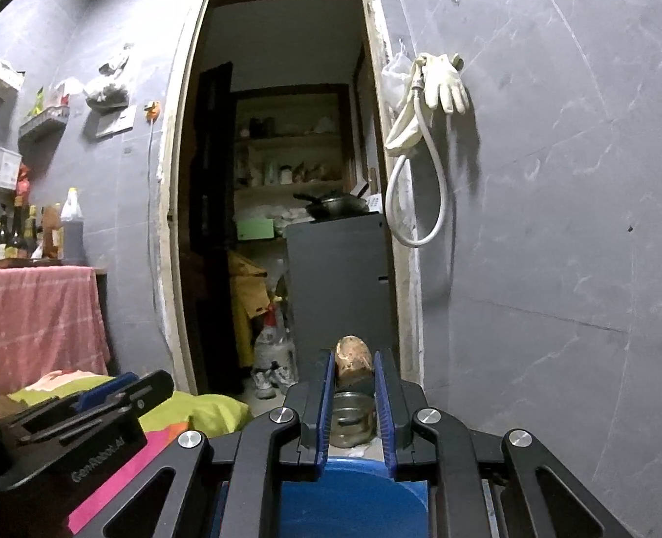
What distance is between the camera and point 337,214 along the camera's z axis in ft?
4.57

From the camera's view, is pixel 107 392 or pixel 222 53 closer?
pixel 107 392

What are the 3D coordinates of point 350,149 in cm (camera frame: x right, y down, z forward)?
(12.9, -84.6, 200.3)

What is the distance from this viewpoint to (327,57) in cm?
170.7

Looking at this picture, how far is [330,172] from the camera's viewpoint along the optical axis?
206.8cm

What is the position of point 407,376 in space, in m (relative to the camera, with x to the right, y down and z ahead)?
(0.233, 0.332, 0.866)

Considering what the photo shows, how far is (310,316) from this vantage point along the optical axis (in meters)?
1.17

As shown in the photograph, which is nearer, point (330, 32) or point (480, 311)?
point (480, 311)

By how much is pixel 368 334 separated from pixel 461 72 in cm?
99.4

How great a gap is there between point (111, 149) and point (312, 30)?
135.6 cm

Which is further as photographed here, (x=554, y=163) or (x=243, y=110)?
(x=243, y=110)

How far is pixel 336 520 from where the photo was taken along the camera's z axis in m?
0.34

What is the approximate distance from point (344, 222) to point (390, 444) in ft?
3.78

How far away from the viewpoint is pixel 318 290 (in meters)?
1.17

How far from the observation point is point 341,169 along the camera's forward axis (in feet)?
6.80

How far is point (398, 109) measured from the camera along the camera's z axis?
74.4cm

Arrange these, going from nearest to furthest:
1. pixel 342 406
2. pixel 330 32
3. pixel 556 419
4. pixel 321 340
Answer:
pixel 556 419 < pixel 342 406 < pixel 321 340 < pixel 330 32

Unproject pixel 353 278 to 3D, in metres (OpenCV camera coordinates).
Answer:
(0.091, 0.037, 1.195)

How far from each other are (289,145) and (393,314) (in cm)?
162.2

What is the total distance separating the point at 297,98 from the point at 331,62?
1.375ft

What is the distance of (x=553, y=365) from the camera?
15.74 inches

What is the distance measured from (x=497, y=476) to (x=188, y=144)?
1.13 meters

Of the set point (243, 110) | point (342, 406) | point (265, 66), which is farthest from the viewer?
point (243, 110)
